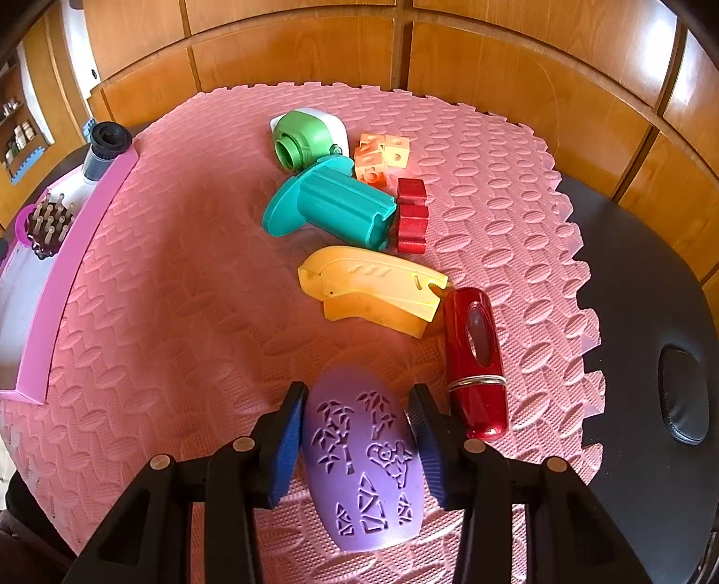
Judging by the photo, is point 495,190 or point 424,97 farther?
point 424,97

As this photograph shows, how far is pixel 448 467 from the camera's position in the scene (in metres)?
0.066

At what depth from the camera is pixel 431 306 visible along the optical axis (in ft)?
0.410

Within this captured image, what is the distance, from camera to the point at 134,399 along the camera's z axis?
0.114m

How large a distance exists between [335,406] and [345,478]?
0.086 ft

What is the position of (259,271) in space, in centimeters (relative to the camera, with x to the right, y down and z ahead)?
(-5.8, -1.2, 16.1)

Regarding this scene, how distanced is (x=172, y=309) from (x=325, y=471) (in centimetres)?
12.8

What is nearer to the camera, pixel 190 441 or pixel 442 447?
pixel 442 447

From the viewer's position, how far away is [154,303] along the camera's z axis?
14.7 centimetres

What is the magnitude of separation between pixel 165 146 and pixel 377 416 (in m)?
0.375

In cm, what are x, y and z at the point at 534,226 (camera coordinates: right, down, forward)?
(13.8, -5.4, 19.3)

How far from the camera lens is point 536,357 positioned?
135 millimetres

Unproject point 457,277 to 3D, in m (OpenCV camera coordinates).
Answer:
(0.057, -0.009, 0.162)

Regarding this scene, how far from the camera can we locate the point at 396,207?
148 millimetres

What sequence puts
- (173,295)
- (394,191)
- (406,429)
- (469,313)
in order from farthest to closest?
(394,191)
(173,295)
(469,313)
(406,429)

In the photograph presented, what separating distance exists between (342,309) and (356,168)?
0.332ft

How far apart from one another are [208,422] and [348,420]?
0.240 ft

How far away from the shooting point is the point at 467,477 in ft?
0.205

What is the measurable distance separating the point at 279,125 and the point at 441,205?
130mm

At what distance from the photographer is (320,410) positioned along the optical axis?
0.096 m

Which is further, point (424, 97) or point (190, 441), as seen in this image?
point (424, 97)

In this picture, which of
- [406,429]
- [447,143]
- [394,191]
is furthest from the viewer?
[447,143]

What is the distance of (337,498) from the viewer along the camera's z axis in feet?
0.256
